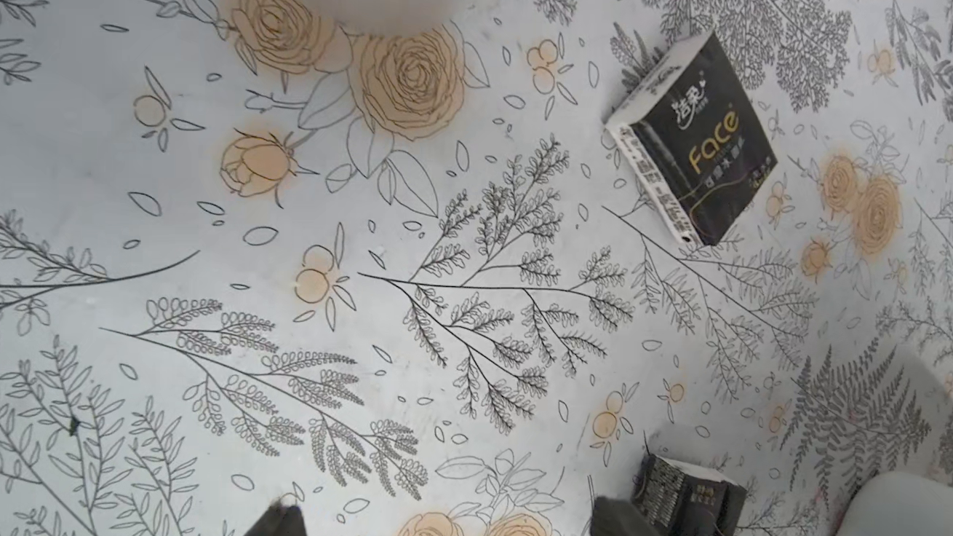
Question: To put the half-hidden packet near (x=689, y=515) at the image centre by sliding the object itself, should it move right or left?
1: right
2: left
Answer: 2: left

Question: If the hand sits mid-frame, which side of it, right or left, has less room to spare because of the half-hidden packet near (x=689, y=515)?
1: right
2: left
Answer: 1: right

